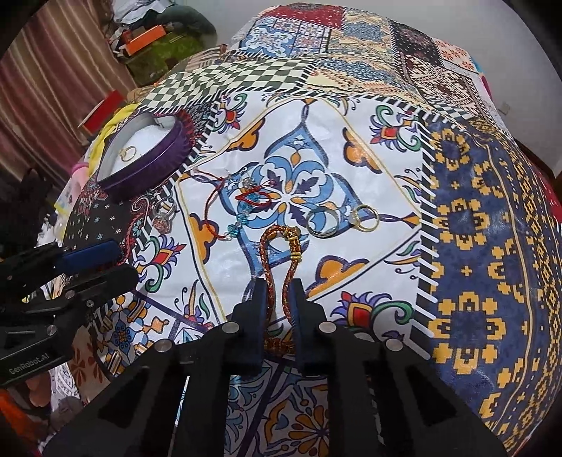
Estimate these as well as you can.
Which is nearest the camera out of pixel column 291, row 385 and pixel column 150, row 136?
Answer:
Pixel column 291, row 385.
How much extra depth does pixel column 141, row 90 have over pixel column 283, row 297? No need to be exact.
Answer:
~56 centimetres.
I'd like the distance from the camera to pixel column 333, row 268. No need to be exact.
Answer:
~12 centimetres.
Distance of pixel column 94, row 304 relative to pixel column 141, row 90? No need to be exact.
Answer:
~102 centimetres.
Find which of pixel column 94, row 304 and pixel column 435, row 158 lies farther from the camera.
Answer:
Pixel column 435, row 158.
